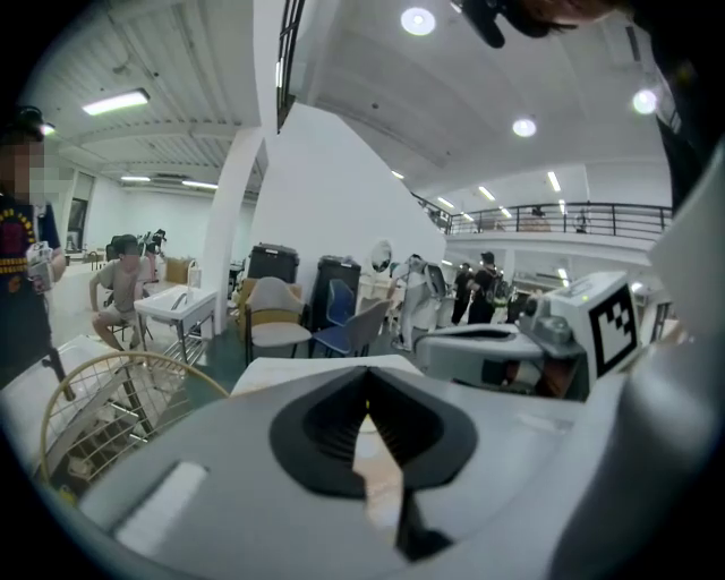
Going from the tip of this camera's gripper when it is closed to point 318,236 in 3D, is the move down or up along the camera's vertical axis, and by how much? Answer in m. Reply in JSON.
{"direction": "up", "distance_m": 0.753}

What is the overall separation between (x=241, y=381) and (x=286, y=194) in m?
2.568

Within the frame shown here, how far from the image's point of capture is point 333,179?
2512 millimetres

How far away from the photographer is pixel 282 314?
1367mm

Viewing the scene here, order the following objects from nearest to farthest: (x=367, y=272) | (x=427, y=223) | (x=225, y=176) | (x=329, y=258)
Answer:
(x=225, y=176) → (x=329, y=258) → (x=367, y=272) → (x=427, y=223)

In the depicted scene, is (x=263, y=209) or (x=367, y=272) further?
(x=367, y=272)

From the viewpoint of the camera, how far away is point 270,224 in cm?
224.0

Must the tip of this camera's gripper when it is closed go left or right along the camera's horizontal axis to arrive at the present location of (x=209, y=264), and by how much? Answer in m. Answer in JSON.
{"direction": "left", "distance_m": 1.521}

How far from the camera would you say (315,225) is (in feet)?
8.255

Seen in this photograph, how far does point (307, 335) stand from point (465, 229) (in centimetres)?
645.7

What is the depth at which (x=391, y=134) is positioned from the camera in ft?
15.562

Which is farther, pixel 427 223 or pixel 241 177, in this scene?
pixel 427 223

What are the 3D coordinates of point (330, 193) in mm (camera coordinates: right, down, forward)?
(-502, -1408, 2529)

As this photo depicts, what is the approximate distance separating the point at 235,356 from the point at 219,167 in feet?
11.711

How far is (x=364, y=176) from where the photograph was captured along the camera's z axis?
8.939ft

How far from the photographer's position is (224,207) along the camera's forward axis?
52.64 inches

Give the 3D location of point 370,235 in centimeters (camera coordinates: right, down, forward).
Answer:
(16.6, -81.9, 296.5)

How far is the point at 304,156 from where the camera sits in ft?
7.401

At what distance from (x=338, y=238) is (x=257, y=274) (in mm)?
1395

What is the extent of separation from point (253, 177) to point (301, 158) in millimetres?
1624

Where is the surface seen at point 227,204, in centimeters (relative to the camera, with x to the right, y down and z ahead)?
(-132.7, -75.6, 134.0)

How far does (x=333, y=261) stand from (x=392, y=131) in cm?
581.5

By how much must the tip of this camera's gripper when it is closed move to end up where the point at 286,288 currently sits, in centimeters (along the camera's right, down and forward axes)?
(-65.6, 0.9, 127.9)

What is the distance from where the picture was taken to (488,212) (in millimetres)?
4760

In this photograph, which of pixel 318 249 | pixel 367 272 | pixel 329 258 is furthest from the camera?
pixel 367 272

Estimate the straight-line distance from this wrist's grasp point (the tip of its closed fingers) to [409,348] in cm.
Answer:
245.6

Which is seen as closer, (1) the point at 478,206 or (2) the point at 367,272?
(2) the point at 367,272
